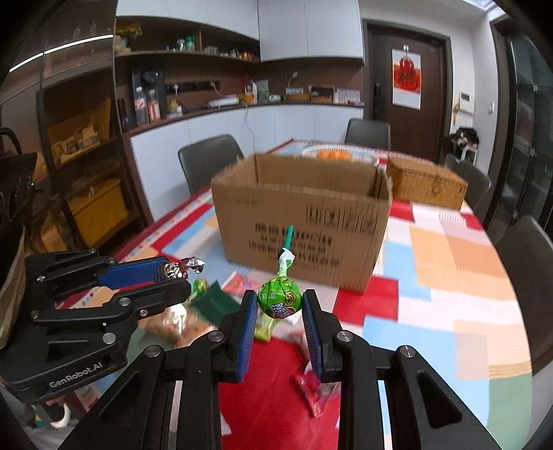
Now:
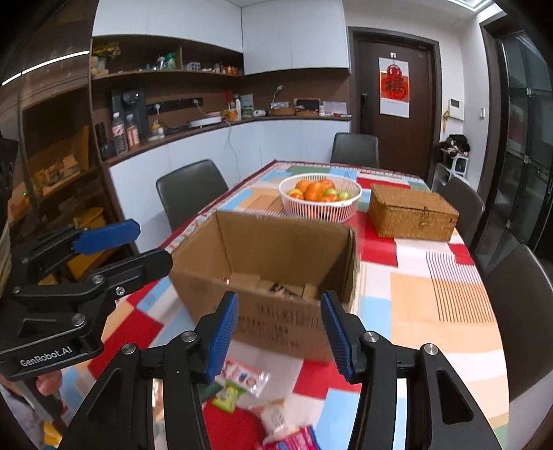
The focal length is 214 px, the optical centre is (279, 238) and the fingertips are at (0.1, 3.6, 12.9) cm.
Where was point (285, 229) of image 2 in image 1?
[319, 167]
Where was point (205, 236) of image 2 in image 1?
[242, 171]
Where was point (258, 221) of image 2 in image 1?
[295, 161]
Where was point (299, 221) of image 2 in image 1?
[331, 162]
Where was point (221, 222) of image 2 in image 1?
[258, 163]
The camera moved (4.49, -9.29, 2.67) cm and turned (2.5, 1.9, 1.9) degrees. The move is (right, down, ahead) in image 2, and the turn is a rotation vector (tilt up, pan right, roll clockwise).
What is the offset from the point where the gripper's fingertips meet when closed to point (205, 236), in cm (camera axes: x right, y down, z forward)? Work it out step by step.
In image 1: (242, 171)
Lens distortion: small
Corrected for the turn = (242, 171) rotated by (-2.5, -1.9, -1.9) degrees = (233, 182)
Disparity in y = 182 − 236 = -54 px
Pixels from centre = 182 − 238 = -56 px
Depth = (focal length × move down − pixels from centre × move ahead) ÷ disparity = (214 × (-9.29) − (-56) × 2.67) ÷ (-54) = (-1988.06 − (-149.52)) ÷ (-54) = -1838.54 ÷ (-54) = 34.0 cm
Right of the camera ≈ -12.4 cm
Down from the camera ≈ -0.4 cm
Offset = (right, down, depth) − fingertips = (-12.4, -0.4, 34.0) − (0.1, 3.6, 12.9) = (-12.5, -4.0, 21.1) cm
Is that point where the fingertips would close? no
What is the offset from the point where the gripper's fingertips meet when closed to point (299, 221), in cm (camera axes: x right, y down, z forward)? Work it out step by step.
In image 1: (331, 162)
Lens distortion: too large to triangulate
Estimated depth ≈ 31.6 cm
Right of the camera = (x − centre x) × depth ÷ focal length = (299 − 279) × 31.6 ÷ 214 = 3.0 cm
Down from the camera = (y − centre y) × depth ÷ focal length = (221 − 238) × 31.6 ÷ 214 = -2.5 cm
Offset = (right, down, depth) − fingertips = (3.0, -2.5, 31.6) − (0.1, 3.6, 12.9) = (2.9, -6.1, 18.7) cm
Is that point where the fingertips would close? no
